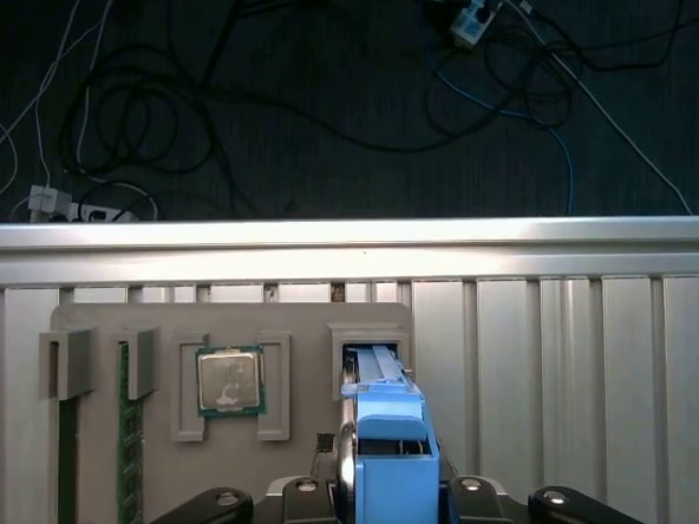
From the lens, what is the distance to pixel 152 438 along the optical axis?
0.263 meters

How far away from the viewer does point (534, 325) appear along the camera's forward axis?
11.07 inches

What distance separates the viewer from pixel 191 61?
1.129 metres

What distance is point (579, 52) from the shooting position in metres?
1.153

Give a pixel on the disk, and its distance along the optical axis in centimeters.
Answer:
(389, 440), 12.4 centimeters

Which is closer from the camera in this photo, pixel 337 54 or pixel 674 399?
pixel 674 399

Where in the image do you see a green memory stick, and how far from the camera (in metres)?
(126, 440), 0.243 metres

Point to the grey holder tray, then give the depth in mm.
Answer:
(156, 323), 265 mm

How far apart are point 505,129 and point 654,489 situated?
1000 millimetres

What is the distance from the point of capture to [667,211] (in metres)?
1.140

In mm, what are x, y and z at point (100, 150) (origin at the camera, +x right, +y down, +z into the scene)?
(-587, -263, 1114)

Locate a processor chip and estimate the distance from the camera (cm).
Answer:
(229, 381), 25.4 cm

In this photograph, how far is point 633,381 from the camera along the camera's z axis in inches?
11.04

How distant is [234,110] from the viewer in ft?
3.684

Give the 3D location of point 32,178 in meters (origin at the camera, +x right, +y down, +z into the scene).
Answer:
(-0.747, -0.196, 1.108)

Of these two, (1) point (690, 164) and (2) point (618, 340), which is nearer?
(2) point (618, 340)

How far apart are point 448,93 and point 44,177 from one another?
0.982 metres

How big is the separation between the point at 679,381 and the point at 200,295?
29.8cm

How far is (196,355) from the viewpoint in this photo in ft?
0.838

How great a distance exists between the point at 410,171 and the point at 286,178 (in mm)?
296

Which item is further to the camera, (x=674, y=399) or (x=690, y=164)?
(x=690, y=164)
